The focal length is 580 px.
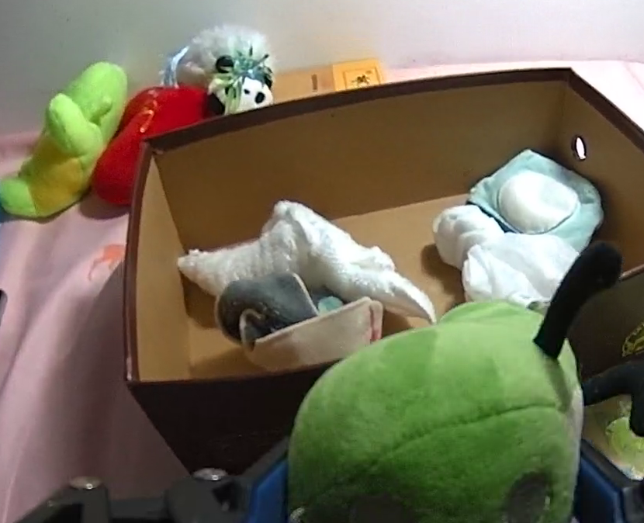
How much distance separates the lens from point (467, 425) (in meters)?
0.106

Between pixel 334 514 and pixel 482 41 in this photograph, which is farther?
pixel 482 41

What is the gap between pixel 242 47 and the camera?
58.3 cm

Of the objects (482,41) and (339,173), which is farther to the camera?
(482,41)

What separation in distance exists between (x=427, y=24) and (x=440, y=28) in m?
0.017

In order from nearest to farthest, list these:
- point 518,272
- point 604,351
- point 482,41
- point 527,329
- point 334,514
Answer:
point 334,514 < point 527,329 < point 604,351 < point 518,272 < point 482,41

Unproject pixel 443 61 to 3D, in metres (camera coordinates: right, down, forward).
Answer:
(0.138, -0.243, 0.660)

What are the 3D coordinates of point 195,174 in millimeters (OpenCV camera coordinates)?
(-94, -64, 418)

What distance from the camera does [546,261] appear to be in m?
0.336

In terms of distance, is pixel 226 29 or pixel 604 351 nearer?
pixel 604 351

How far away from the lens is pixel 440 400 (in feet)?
0.362

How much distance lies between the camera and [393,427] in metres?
0.110

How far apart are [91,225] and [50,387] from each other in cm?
18.8

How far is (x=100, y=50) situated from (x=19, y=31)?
11.3 centimetres

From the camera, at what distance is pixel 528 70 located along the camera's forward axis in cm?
41.1

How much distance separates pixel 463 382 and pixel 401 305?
247 mm

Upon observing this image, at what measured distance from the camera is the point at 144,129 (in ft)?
1.764

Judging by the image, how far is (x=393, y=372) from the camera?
0.396ft

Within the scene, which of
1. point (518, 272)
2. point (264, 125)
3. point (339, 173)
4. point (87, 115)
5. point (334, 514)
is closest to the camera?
point (334, 514)

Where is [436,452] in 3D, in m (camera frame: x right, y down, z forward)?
(0.021, 0.036, 0.104)

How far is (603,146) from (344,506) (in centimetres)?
37.6

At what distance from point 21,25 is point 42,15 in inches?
1.27

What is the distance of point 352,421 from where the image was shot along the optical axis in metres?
0.115
